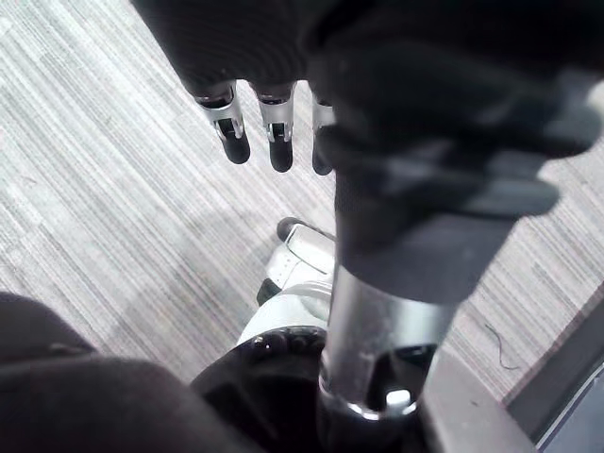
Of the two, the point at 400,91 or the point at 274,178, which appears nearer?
the point at 400,91

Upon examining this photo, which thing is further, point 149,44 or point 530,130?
point 149,44

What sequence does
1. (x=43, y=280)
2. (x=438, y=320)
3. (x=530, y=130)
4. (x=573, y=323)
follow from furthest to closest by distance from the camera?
(x=573, y=323), (x=43, y=280), (x=438, y=320), (x=530, y=130)

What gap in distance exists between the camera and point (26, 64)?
62.4 centimetres

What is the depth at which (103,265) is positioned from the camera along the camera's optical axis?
1.948ft

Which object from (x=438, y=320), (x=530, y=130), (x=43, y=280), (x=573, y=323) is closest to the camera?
(x=530, y=130)

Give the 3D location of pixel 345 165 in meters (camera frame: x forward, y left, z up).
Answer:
(0.067, -0.008, 0.016)

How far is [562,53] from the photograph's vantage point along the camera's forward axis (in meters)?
0.047

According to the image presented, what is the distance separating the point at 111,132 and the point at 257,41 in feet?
2.322

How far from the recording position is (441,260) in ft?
0.219

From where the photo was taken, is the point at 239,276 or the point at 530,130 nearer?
the point at 530,130

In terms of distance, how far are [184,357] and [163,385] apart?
61.2cm

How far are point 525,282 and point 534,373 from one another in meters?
0.195

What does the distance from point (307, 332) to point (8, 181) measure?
2.627 feet

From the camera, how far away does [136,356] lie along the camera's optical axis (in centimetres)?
58.2

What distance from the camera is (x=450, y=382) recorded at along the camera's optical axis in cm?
9.2

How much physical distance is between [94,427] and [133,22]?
87.0 centimetres

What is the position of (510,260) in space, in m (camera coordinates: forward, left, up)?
(0.643, -0.450, -0.055)

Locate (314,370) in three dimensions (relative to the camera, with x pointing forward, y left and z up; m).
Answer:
(0.116, -0.002, -0.055)

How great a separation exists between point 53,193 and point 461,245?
79.2 centimetres

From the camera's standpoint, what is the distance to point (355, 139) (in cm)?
6.4

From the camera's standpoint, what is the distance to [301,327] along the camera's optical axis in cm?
15.7

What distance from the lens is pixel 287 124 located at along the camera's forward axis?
169 mm
